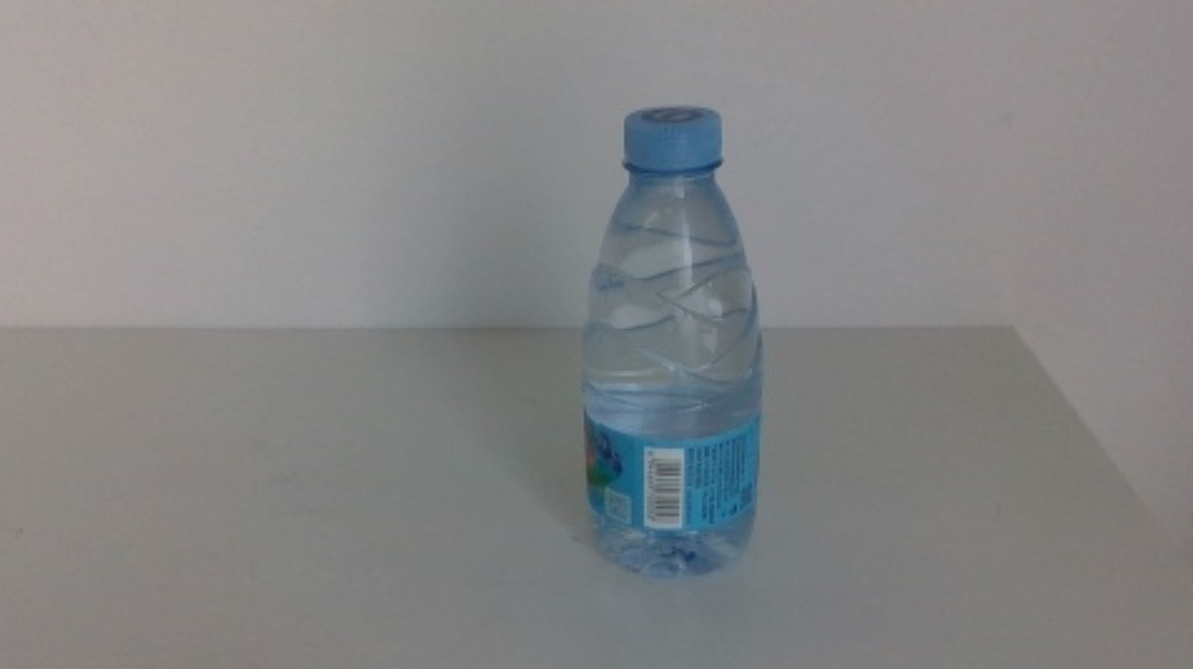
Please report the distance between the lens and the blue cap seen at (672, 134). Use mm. 347
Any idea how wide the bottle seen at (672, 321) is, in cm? 5.9
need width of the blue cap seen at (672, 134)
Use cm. 2.9
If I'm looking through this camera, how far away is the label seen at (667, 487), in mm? 386
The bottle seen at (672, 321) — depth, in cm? 36.3
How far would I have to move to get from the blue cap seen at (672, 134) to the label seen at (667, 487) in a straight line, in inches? 4.6
